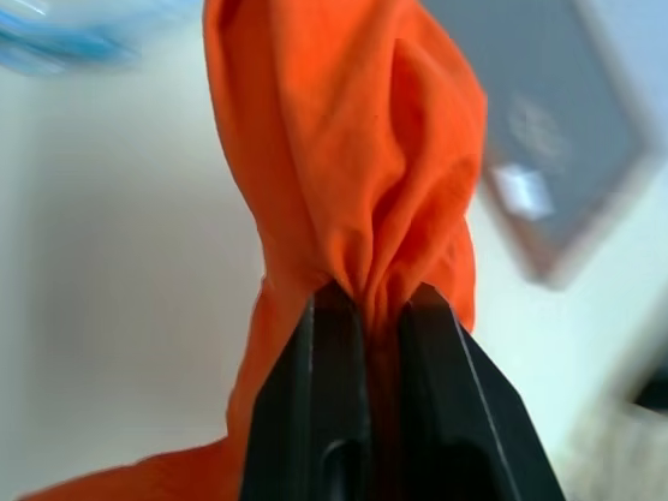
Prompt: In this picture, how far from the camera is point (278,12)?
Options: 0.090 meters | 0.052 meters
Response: 0.090 meters

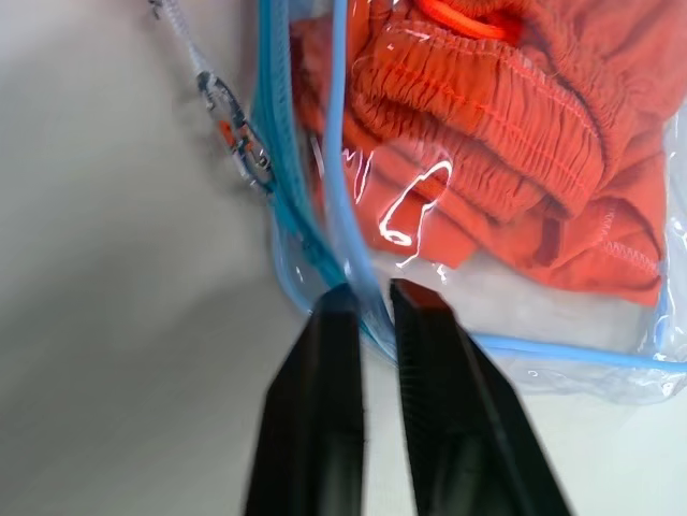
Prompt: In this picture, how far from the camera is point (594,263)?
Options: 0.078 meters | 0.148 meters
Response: 0.148 meters

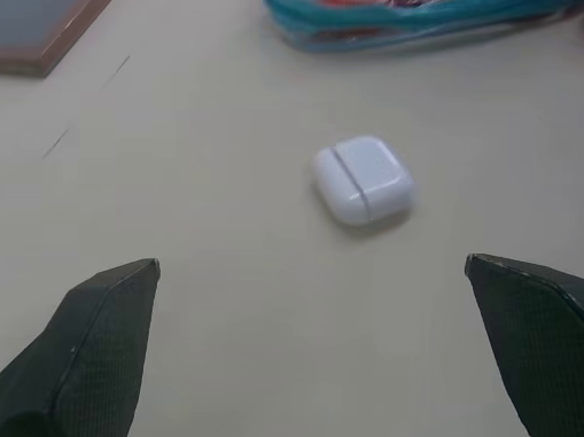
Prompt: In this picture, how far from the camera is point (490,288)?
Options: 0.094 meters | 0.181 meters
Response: 0.094 meters

